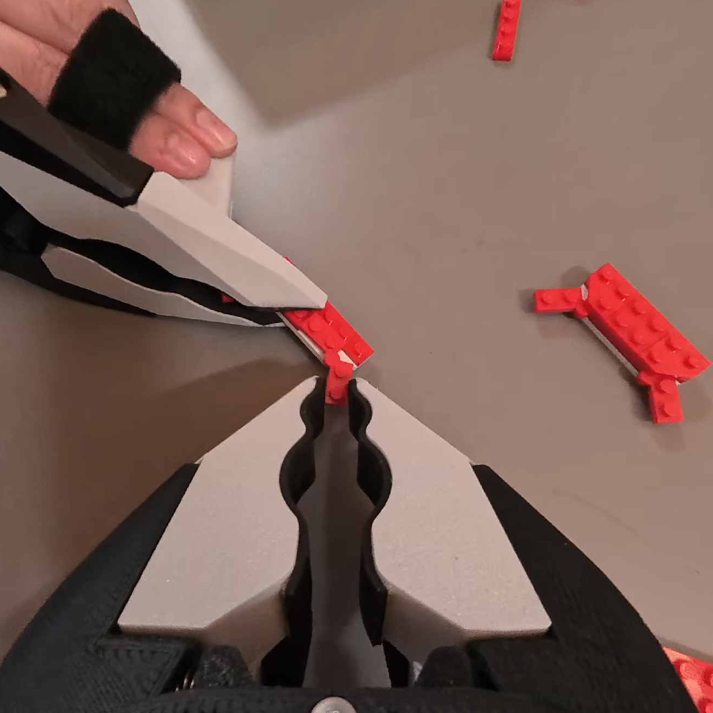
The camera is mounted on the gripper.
Need to know the nearer one: the point at [108, 214] or the assembly at pixel [327, 328].
The point at [108, 214]
Pick the farther one: the point at [107, 108] or the point at [142, 532].
The point at [107, 108]
How far is the point at [275, 627] from where the picture was taken? Answer in inches.
2.5 in
how much further back is the point at [330, 31] compared to the point at [55, 626]
Answer in inches.
7.0 in
In the actual world, the point at [330, 31] is how far from the assembly at pixel [327, 328]? Answer in inches.
6.2 in
How far is the point at [356, 507] from me, looking through this camera? Answer in inches.
5.8 in
If I drew a straight line from the point at [55, 626] to the point at [108, 214], how long would it be? Answer in inches.
4.3 in
